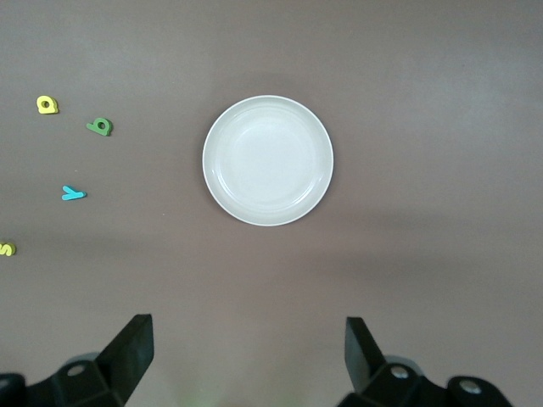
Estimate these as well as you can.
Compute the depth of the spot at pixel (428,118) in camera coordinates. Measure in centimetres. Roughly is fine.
51 centimetres
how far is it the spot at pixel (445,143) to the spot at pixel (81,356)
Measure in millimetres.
734 millimetres
